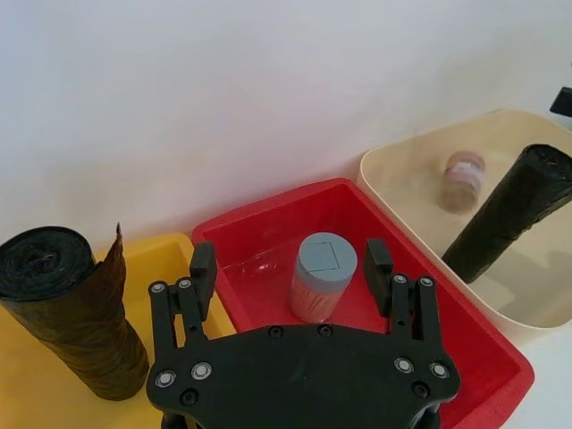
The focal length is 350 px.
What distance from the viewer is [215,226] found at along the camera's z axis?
324 mm

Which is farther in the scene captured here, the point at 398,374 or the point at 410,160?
the point at 410,160

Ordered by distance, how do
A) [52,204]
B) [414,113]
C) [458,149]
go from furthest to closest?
[458,149]
[414,113]
[52,204]

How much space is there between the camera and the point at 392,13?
0.983 ft

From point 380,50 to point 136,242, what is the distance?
276 millimetres

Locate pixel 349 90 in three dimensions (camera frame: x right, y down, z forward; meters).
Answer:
(0.060, -0.113, 0.335)

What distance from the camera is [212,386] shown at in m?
0.096

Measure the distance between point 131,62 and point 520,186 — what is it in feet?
0.977

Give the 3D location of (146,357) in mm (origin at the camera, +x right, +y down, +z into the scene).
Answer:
(-113, 119, 280)

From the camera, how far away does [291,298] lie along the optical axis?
0.335m

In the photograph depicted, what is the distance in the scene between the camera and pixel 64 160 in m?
0.235

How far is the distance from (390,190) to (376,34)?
22.2cm

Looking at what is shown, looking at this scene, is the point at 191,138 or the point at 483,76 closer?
the point at 191,138

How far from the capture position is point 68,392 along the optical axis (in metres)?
0.276

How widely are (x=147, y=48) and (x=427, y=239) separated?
14.26 inches

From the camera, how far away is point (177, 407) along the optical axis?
9.2cm

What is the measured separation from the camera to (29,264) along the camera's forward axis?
16.6 centimetres

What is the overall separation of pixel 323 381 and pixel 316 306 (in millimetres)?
216

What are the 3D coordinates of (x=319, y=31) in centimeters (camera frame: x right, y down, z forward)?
(2.5, -13.9, 27.4)

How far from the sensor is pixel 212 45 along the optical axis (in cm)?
23.7

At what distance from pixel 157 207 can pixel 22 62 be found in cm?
14.5

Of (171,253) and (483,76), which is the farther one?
(483,76)

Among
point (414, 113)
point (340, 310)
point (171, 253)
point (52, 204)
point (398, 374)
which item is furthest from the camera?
point (414, 113)
